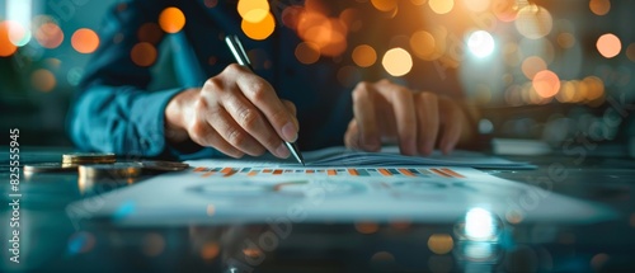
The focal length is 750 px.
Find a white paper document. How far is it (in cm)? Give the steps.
Location: (327, 194)
Edges: (75, 202), (612, 213)
Size in the image = sqrt((612 - 75)**2 + (213 - 202)**2) = 537 px
Actual size ~ 28.2 cm
Depth = focal length * actual size / size in the image = 750 * 28.2 / 537 = 39.4 cm
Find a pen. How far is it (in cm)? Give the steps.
Location: (248, 64)
Edges: (229, 36), (302, 165)
Size in the image = sqrt((302 - 229)**2 + (165 - 36)**2) = 148 px
Actual size ~ 12.1 cm
Depth = focal length * actual size / size in the image = 750 * 12.1 / 148 = 61.3 cm
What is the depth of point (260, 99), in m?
0.541
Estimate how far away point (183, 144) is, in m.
0.669
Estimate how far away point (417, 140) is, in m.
0.677
